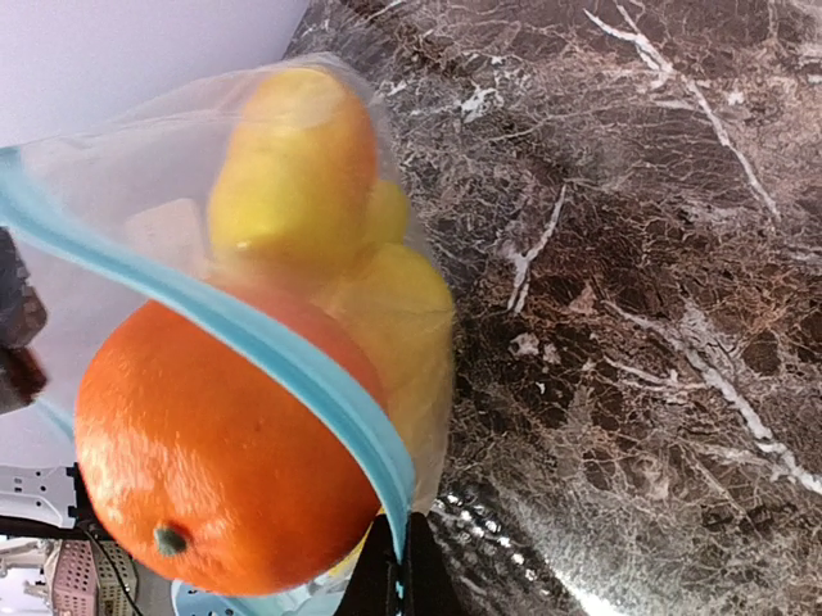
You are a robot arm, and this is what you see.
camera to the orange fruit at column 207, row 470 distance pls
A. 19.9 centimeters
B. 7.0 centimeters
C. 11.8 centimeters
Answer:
B.
